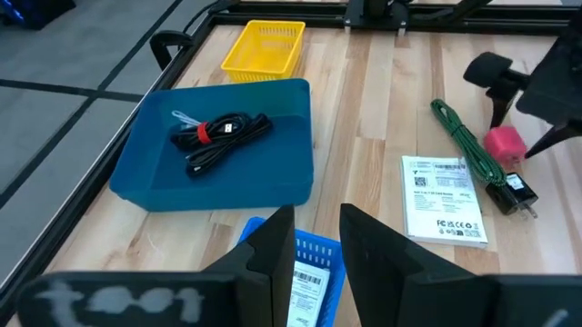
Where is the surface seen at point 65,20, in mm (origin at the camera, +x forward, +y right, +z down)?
(2804, -2189, -1411)

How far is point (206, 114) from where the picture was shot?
1.595 feet

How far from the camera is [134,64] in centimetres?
223.5

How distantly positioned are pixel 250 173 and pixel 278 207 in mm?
73

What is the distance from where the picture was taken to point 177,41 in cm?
61.3

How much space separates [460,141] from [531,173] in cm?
9.8

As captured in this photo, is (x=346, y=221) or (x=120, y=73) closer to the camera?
(x=346, y=221)

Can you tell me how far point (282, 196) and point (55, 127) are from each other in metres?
2.16

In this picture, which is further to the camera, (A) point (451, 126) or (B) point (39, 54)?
(B) point (39, 54)

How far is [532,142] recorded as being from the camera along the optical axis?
41.4 centimetres

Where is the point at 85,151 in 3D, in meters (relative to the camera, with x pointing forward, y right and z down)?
(1.713, -1.223, -0.092)

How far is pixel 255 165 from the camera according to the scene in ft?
1.44

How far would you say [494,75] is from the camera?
1.184 ft

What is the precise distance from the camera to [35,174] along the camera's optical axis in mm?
1644

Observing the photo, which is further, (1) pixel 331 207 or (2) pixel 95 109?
(2) pixel 95 109

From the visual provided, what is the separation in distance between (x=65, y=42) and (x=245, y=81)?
9.677 feet

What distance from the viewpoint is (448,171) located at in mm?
381
